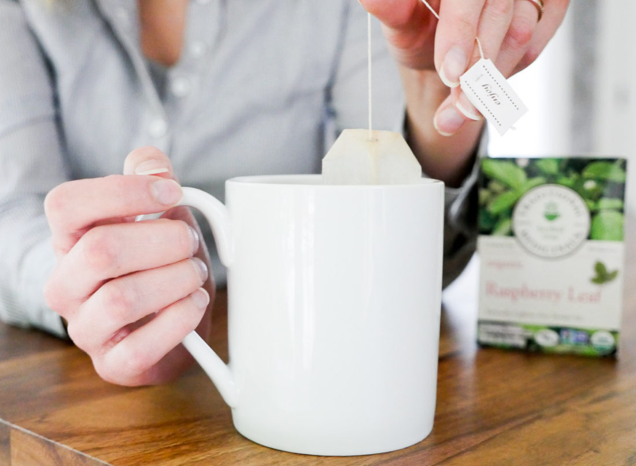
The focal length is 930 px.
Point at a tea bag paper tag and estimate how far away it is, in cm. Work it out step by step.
Pixel: (492, 95)
Edges: (471, 66), (514, 123)
Size in pixels = sqrt((514 - 471)**2 + (123 - 66)**2) = 71 px
True size ~ 2.7 cm
Distance from the camera = focal length * true size / size in pixels = 930 * 2.7 / 71 = 35.4 cm
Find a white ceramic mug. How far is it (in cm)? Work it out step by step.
Pixel: (326, 310)
Edges: (313, 175), (344, 453)
Size in pixels = sqrt((344 - 313)**2 + (453 - 175)**2) = 280 px
True size ~ 10.1 cm
Distance from the camera = focal length * true size / size in pixels = 930 * 10.1 / 280 = 33.5 cm
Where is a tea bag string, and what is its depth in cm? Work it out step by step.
Pixel: (369, 75)
Edges: (368, 12), (370, 140)
Size in pixels = sqrt((370 - 368)**2 + (140 - 12)**2) = 128 px
True size ~ 5.1 cm
Distance from the camera = focal length * true size / size in pixels = 930 * 5.1 / 128 = 37.1 cm
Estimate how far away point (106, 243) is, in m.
0.34
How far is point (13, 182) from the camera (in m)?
0.54
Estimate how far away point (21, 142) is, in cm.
55.4
